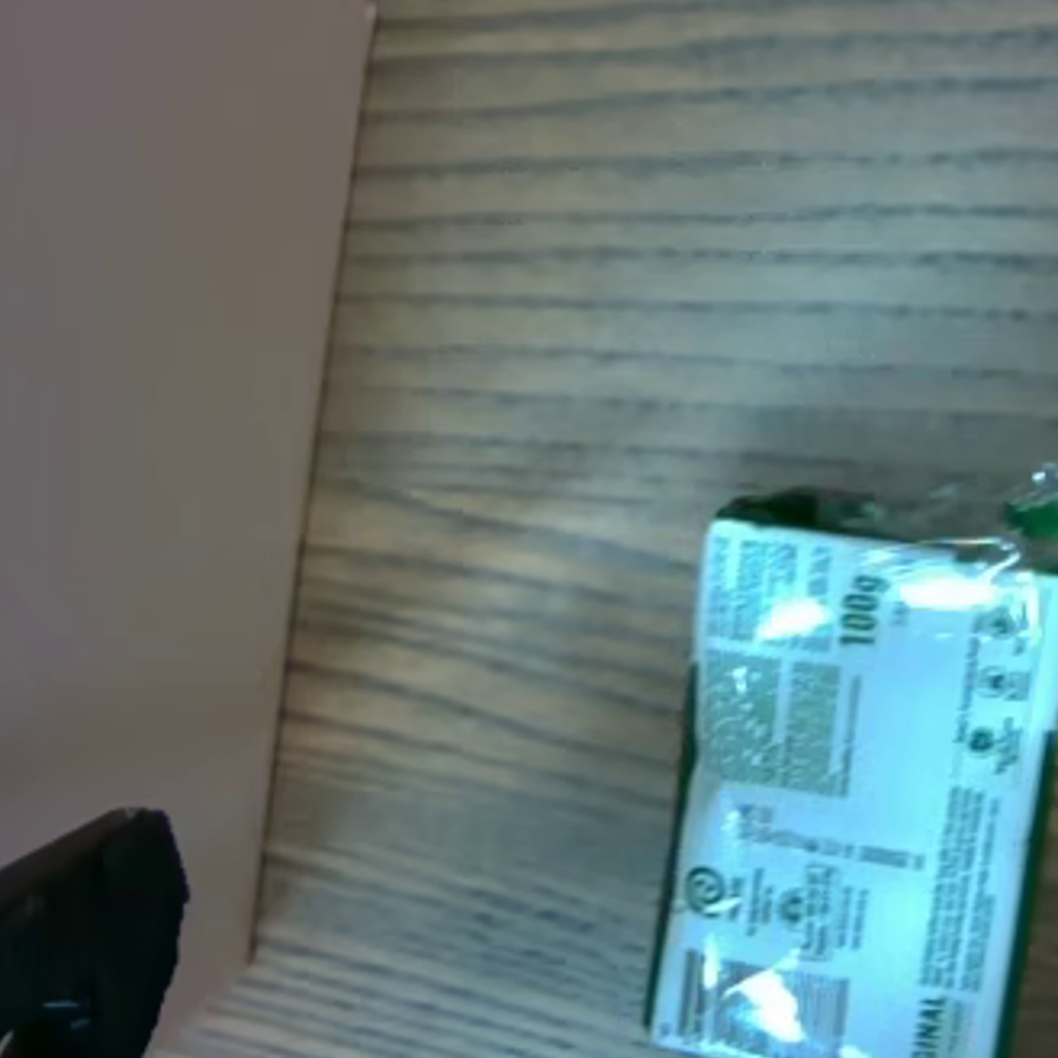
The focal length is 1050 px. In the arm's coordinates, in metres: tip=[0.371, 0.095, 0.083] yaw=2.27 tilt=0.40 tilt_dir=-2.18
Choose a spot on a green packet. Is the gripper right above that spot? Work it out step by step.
Green packet: at (885, 625)
Going straight down, the gripper lands at: (709, 700)
Error right in the picture ≈ 0.027 m
Error up in the picture ≈ 0.012 m
Picture right, in the arm's axes = (cos(yaw), sin(yaw)) = (cos(2.27), sin(2.27)) = (-0.644, 0.765)
Picture up, in the arm's axes = (-sin(yaw), cos(yaw)) = (-0.765, -0.644)
Move = error right × picture right + error up × picture up = 0.027 × (-0.644, 0.765) + 0.012 × (-0.765, -0.644) = (-0.027, 0.013) m
Target = tip + move = (0.371, 0.095) + (-0.027, 0.013) = (0.344, 0.108) m
Length of the move = √((-0.027)² + 0.013²) = 0.030 m
Lined up (within 0.02 m)? 0.030 ≥ 0.02, so no
